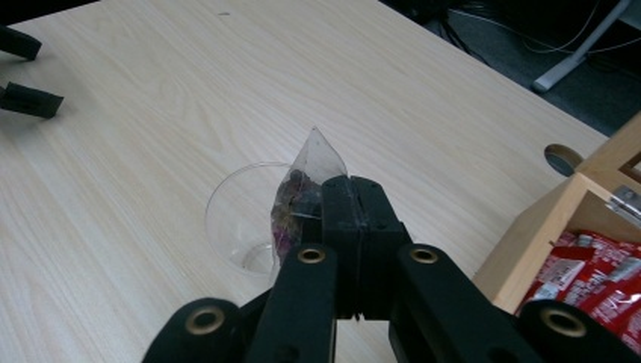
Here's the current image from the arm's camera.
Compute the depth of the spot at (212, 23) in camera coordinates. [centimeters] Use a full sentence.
The photo places the spot at (212, 23) at a depth of 42.5 centimeters.

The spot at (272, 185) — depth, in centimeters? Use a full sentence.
From the viewpoint of this photo, the spot at (272, 185) is 21.6 centimeters away.

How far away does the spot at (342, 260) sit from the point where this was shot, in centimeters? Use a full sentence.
The camera is separated from the spot at (342, 260) by 8.2 centimeters.

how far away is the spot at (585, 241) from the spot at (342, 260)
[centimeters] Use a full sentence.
The distance separating the spot at (342, 260) and the spot at (585, 241) is roughly 24.8 centimeters.

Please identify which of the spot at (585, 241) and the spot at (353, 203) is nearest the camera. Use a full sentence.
Checking the spot at (585, 241) against the spot at (353, 203), the one with less depth is the spot at (353, 203).

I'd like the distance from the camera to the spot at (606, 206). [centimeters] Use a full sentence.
From where the picture was taken, the spot at (606, 206) is about 24.3 centimeters away.

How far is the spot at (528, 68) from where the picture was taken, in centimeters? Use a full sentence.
The spot at (528, 68) lies at roughly 159.4 centimeters from the camera.

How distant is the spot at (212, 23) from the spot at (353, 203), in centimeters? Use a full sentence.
The straight-line distance between the spot at (353, 203) and the spot at (212, 23) is 42.0 centimeters.

